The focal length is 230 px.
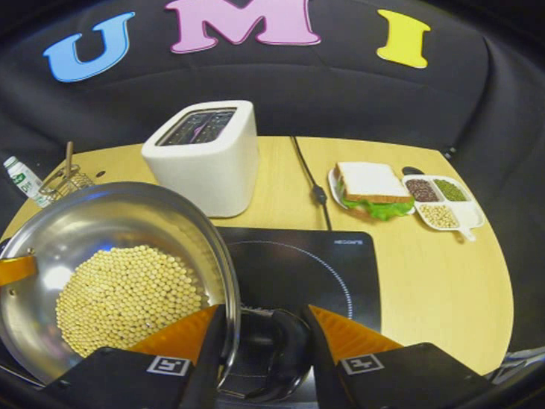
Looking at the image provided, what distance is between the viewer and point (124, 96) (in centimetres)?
50.4

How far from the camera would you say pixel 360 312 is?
18.3 cm

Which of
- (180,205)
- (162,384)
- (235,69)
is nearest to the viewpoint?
(162,384)

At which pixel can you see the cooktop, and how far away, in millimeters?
(306, 266), 221 millimeters

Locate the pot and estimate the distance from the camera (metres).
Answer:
(120, 273), 0.175 metres

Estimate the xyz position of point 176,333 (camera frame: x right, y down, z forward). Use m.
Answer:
(-0.049, 0.073, 0.089)

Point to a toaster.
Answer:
(203,156)

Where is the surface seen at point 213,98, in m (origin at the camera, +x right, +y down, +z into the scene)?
(-0.157, -0.346, 0.546)

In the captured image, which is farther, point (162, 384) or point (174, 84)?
point (174, 84)

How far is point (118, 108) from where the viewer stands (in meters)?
0.534

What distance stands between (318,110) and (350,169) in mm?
337

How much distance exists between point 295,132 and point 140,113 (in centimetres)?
50.3

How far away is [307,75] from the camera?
1.602 feet

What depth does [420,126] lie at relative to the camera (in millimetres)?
568

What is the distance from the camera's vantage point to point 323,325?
103 millimetres

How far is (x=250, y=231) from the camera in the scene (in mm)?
253

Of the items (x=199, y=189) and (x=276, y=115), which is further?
(x=276, y=115)

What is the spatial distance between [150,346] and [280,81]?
0.630 metres

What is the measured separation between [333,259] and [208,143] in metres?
0.196

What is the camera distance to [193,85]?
517 mm
